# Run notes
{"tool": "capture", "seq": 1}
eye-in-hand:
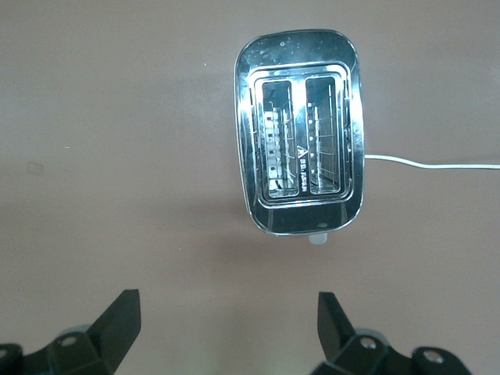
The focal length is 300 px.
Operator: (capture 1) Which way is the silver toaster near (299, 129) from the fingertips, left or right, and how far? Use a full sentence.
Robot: Compared with the fingertips, the silver toaster near (299, 129) sits off to the side by 0.07 m right.
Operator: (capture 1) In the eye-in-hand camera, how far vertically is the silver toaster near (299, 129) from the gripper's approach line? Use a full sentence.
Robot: Relative to where the jaws point in the wrist view, the silver toaster near (299, 129) is 0.11 m up.
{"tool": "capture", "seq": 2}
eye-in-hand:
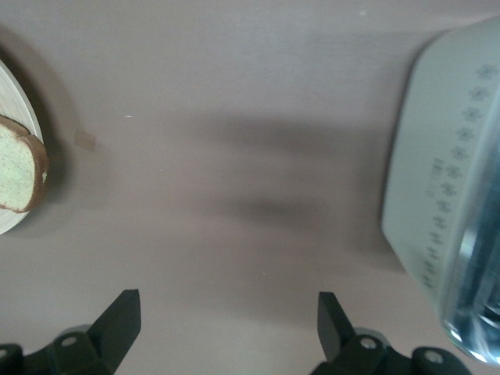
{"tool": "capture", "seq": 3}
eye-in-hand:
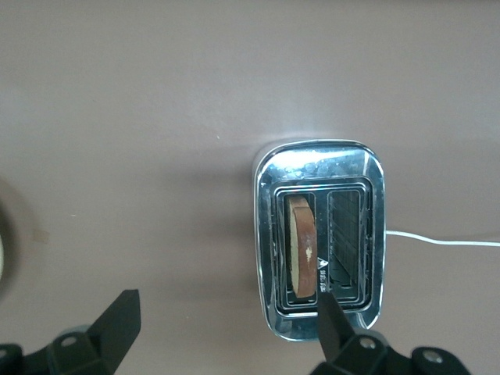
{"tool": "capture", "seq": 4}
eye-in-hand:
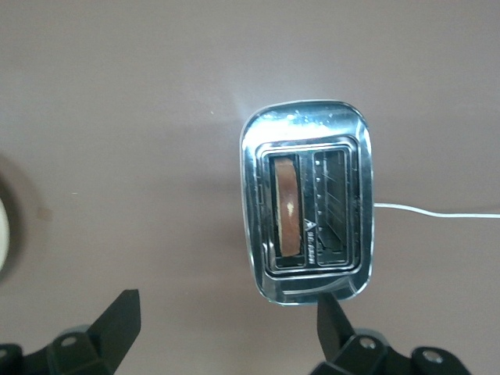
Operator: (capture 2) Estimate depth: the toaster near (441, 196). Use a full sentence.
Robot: The toaster near (441, 196) appears at a camera distance of 0.23 m.
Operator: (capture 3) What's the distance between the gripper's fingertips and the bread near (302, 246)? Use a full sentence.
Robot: The separation between the fingertips and the bread near (302, 246) measures 0.16 m.
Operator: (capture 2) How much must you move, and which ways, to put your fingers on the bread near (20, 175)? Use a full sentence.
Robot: The end effector reaches the bread near (20, 175) with its fingertips after moving 0.27 m left, 0.05 m up and 0.22 m forward.
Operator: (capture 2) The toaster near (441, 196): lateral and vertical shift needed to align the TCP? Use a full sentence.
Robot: For the TCP to aim directly at the toaster near (441, 196), the required in-plane correction is 0.16 m right and 0.05 m up.
